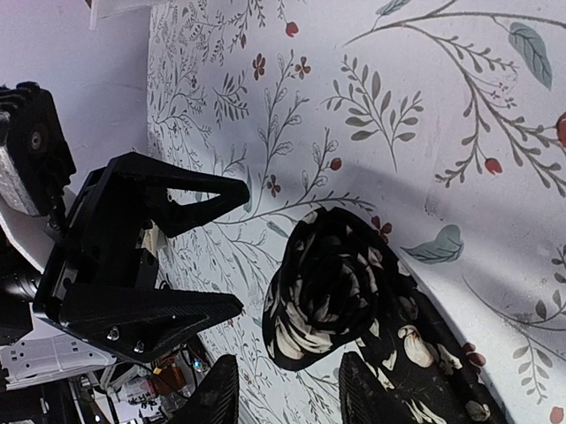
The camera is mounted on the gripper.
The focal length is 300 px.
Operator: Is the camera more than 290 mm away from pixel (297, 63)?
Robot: no
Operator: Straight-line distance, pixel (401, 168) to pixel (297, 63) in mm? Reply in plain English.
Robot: Pixel (297, 63) lies at a distance from pixel (401, 168) of about 83 mm.
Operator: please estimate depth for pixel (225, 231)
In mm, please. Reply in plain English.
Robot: Pixel (225, 231) sits 270 mm from the camera.
